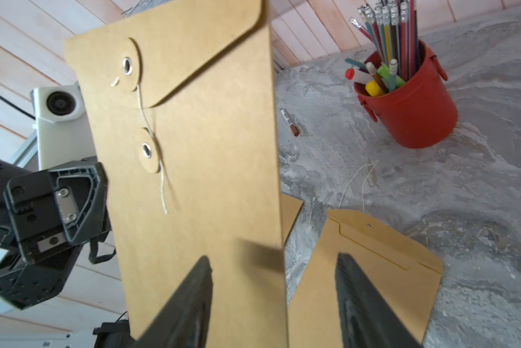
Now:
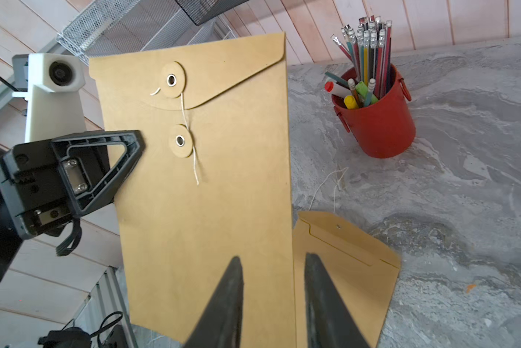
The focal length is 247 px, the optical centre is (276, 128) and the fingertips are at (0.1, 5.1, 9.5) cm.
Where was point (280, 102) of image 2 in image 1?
[261, 93]
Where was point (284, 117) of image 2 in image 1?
[268, 110]
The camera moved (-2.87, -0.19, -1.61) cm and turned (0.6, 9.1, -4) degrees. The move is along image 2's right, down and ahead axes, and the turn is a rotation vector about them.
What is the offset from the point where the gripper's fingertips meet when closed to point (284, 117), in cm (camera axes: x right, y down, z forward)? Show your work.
Match in image 1: (268, 110)
Lens distortion: small
Corrected for the turn = (268, 110) rotated by (-0.6, -9.1, 4) degrees = (229, 110)
Disparity in x = 229 - 284 = -55 px
Pixels from centre = 229 - 276 = -47 px
Depth = (focal length * move right - pixels from centre * move ahead) / disparity = (247 * (-2.87) - (-47) * (-1.61)) / (-55) = (-708.89 - 75.67) / (-55) = -784.56 / (-55) = 14.3 cm
Right of the camera = (x - centre x) * depth / focal length = (284 - 276) * 14.3 / 247 = 0.5 cm
Down from the camera = (y - centre y) * depth / focal length = (117 - 128) * 14.3 / 247 = -0.6 cm
From the fingertips = (right, down, depth) - fingertips = (0.5, -0.6, 14.3) - (0.1, 5.1, 9.5) = (0.4, -5.7, 4.8) cm
Would the fingertips close on that exact spot? no
